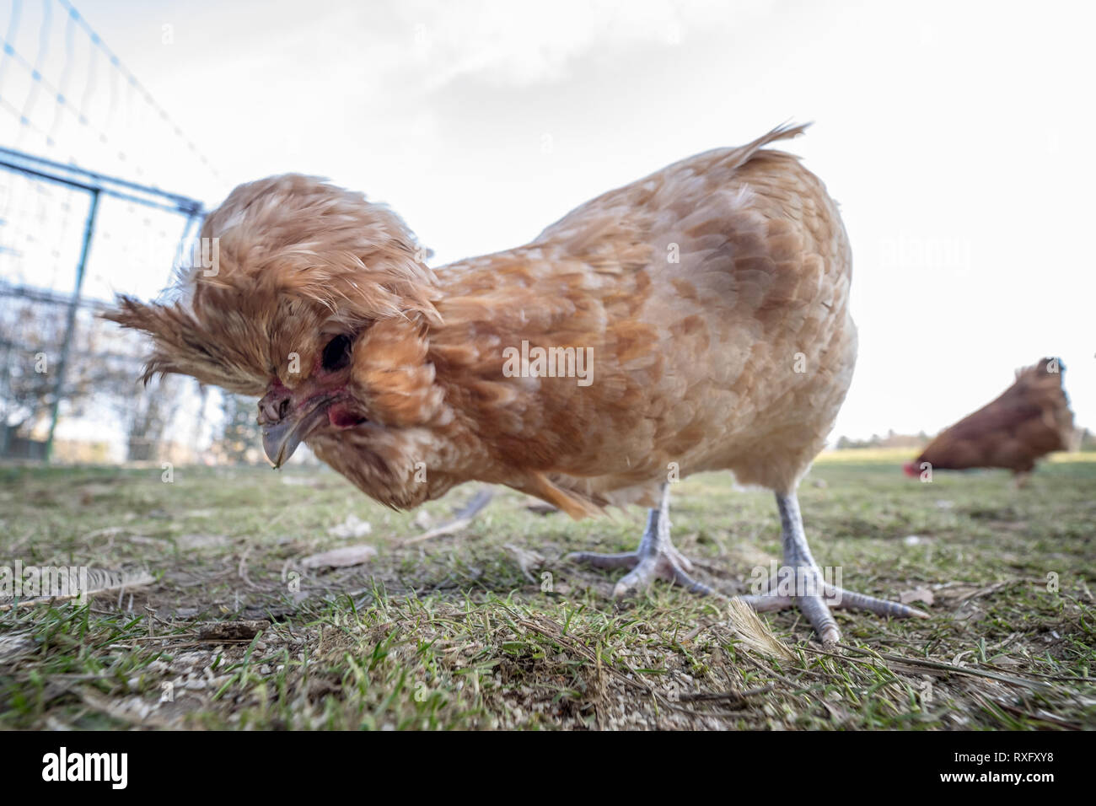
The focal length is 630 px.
The length of the metal fence post at (70, 323) is about 1.1 m.
From the viewpoint of this photo, the metal fence post at (70, 323) is 2.6 m away.
